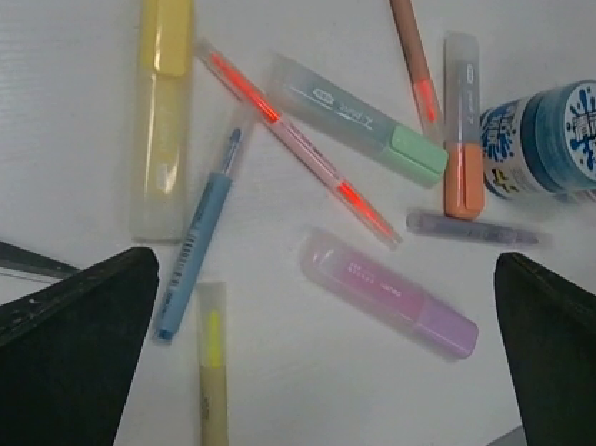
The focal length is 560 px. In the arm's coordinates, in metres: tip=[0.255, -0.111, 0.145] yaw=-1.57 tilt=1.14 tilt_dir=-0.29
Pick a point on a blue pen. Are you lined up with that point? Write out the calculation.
Blue pen: pixel (192, 256)
Where the gripper would land, going straight down: (183, 273)
Error right in the image: about 0.003 m
Error up in the image: about 0.008 m
Image right, in the arm's axes = (cos(yaw), sin(yaw)) = (cos(-1.57), sin(-1.57)) = (0.001, -1.000)
Image up, in the arm's axes = (-sin(yaw), cos(yaw)) = (1.000, 0.001)
Move = error right * image right + error up * image up = 0.003 * (0.001, -1.000) + 0.008 * (1.000, 0.001) = (0.008, -0.003) m
Target = tip + move = (0.255, -0.111) + (0.008, -0.003) = (0.263, -0.114) m
Distance to move = sqrt(0.008^2 + (-0.003)^2) = 0.009 m
Lined up (within 0.02 m)? 0.009 < 0.02, so yes
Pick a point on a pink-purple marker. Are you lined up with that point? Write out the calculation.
Pink-purple marker: pixel (335, 266)
Where the gripper would land, going straight down: (183, 273)
Error right in the image: about 0.077 m
Error up in the image: about 0.005 m
Image right, in the arm's axes = (cos(yaw), sin(yaw)) = (cos(-1.57), sin(-1.57)) = (0.001, -1.000)
Image up, in the arm's axes = (-sin(yaw), cos(yaw)) = (1.000, 0.001)
Move = error right * image right + error up * image up = 0.077 * (0.001, -1.000) + 0.005 * (1.000, 0.001) = (0.005, -0.077) m
Target = tip + move = (0.255, -0.111) + (0.005, -0.077) = (0.260, -0.188) m
Distance to move = sqrt(0.005^2 + (-0.077)^2) = 0.077 m
Lined up (within 0.02 m)? 0.077 >= 0.02, so no
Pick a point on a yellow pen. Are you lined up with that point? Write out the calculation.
Yellow pen: pixel (213, 382)
Where the gripper would land, going straight down: (183, 273)
Error right in the image: about 0.018 m
Error up in the image: about -0.049 m
Image right, in the arm's axes = (cos(yaw), sin(yaw)) = (cos(-1.57), sin(-1.57)) = (0.001, -1.000)
Image up, in the arm's axes = (-sin(yaw), cos(yaw)) = (1.000, 0.001)
Move = error right * image right + error up * image up = 0.018 * (0.001, -1.000) + (-0.049) * (1.000, 0.001) = (-0.049, -0.018) m
Target = tip + move = (0.255, -0.111) + (-0.049, -0.018) = (0.206, -0.129) m
Distance to move = sqrt((-0.049)^2 + (-0.018)^2) = 0.052 m
Lined up (within 0.02 m)? 0.052 >= 0.02, so no
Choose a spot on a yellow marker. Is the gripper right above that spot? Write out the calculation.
Yellow marker: pixel (166, 32)
Where the gripper would land, going straight down: (183, 273)
Error right in the image: about -0.018 m
Error up in the image: about 0.106 m
Image right, in the arm's axes = (cos(yaw), sin(yaw)) = (cos(-1.57), sin(-1.57)) = (0.001, -1.000)
Image up, in the arm's axes = (-sin(yaw), cos(yaw)) = (1.000, 0.001)
Move = error right * image right + error up * image up = -0.018 * (0.001, -1.000) + 0.106 * (1.000, 0.001) = (0.106, 0.018) m
Target = tip + move = (0.255, -0.111) + (0.106, 0.018) = (0.361, -0.093) m
Distance to move = sqrt(0.106^2 + 0.018^2) = 0.108 m
Lined up (within 0.02 m)? 0.108 >= 0.02, so no
